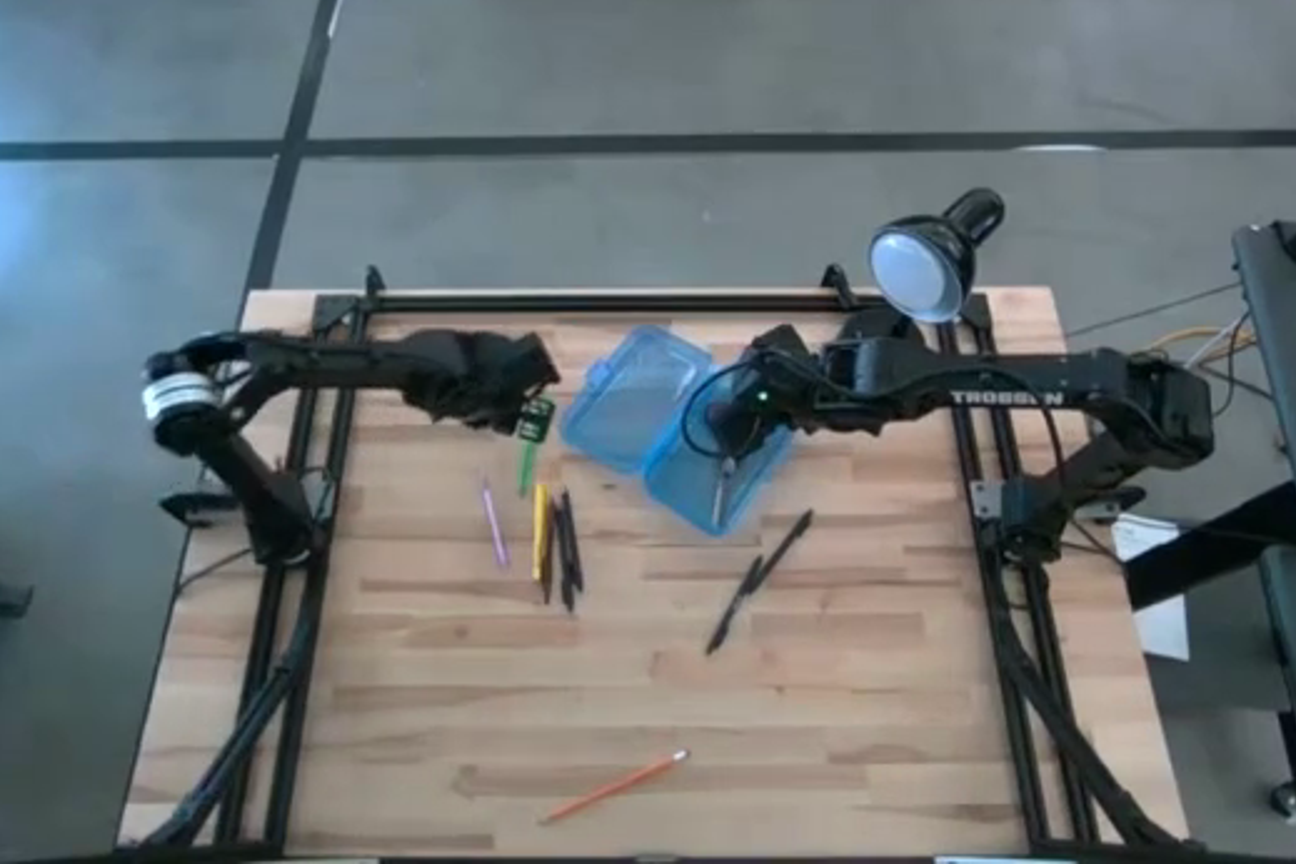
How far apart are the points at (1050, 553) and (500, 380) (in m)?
0.662
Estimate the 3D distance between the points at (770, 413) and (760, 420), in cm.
1.5
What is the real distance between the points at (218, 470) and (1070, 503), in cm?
87.8
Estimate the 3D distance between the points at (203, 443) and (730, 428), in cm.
51.7
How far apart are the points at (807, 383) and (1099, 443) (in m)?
0.295
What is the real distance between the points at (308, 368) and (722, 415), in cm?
42.5
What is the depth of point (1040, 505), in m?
0.875
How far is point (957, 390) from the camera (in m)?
0.704
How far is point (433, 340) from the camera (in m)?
0.824
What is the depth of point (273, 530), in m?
0.903
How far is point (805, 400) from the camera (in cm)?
77.5
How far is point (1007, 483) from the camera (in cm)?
93.7
